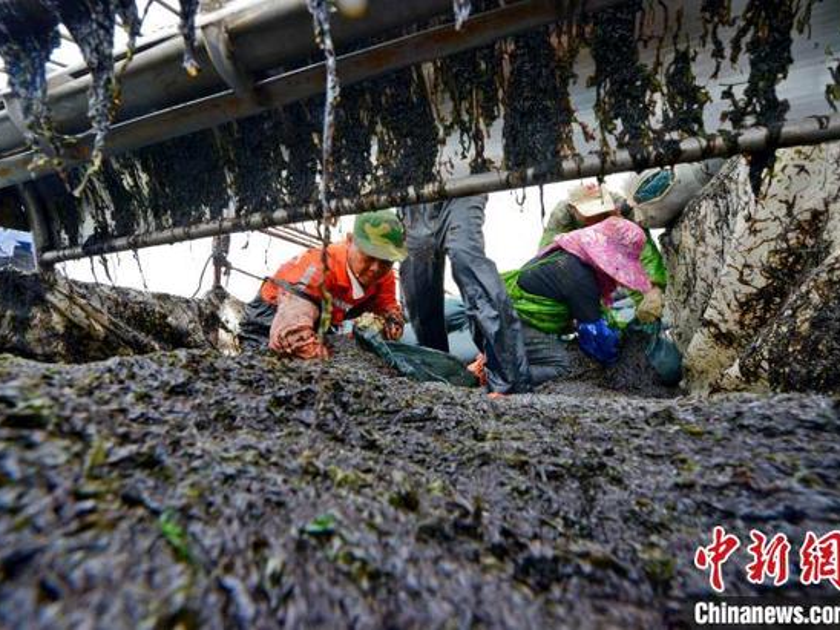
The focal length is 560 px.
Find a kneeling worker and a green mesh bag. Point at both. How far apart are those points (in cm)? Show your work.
Kneeling worker: at (342, 282), depth ≈ 255.5 cm
Green mesh bag: at (416, 360), depth ≈ 236.7 cm
Gap across the image ≈ 47.3 cm
Depth gap = 255.5 - 236.7 = 18.8 cm
Total distance = √(gap across the image² + depth gap²) = √(47.3² + 18.8²) = 50.9 cm
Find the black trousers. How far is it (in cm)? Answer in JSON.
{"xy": [469, 279], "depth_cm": 224.4}
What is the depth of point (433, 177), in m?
1.343
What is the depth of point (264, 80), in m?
1.273
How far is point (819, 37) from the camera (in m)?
1.059
